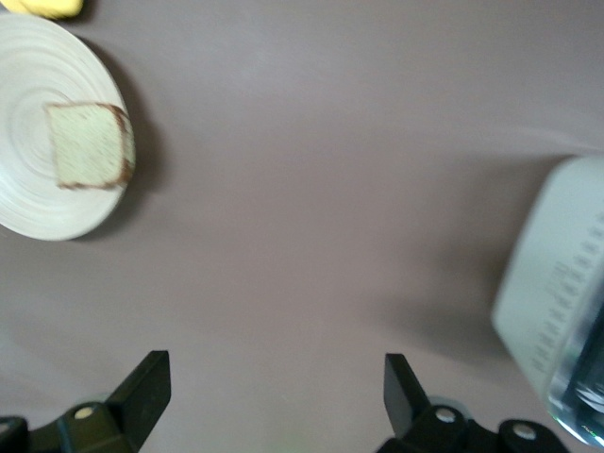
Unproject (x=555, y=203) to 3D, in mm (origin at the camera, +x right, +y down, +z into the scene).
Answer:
(268, -26, 387)

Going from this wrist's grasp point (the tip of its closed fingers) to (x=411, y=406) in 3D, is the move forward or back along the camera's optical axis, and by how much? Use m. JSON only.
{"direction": "back", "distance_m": 0.050}

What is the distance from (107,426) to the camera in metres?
0.102

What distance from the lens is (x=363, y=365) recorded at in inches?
20.84

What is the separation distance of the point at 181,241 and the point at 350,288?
10.02 inches

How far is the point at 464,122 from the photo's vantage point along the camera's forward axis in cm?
43.2

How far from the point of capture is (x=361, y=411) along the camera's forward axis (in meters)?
0.547

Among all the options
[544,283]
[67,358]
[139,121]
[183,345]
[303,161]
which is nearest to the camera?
[544,283]

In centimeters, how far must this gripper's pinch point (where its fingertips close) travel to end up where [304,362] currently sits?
40.8

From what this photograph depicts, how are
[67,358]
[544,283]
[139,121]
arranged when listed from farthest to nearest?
[67,358], [139,121], [544,283]

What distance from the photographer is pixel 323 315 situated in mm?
522

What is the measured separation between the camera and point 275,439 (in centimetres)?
58.9

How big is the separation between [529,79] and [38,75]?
0.633m

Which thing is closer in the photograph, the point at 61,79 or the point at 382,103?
the point at 382,103

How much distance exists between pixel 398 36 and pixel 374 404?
1.643 feet

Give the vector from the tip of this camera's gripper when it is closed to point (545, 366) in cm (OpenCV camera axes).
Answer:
(23.1, 6.7, 16.6)

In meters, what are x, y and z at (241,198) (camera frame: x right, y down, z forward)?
(-0.087, -0.040, 0.504)

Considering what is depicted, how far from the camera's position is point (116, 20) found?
483mm

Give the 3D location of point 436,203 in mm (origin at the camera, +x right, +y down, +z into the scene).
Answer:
(166, -31, 459)

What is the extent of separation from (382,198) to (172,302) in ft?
1.161

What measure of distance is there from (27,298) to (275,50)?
0.577 meters

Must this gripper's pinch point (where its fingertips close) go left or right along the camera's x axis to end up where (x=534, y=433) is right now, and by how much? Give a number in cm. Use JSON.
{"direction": "right", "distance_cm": 7.0}

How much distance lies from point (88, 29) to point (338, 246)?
0.452 metres

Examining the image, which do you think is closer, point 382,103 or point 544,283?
point 544,283

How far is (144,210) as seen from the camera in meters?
0.539

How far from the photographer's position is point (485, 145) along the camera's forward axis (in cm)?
43.4
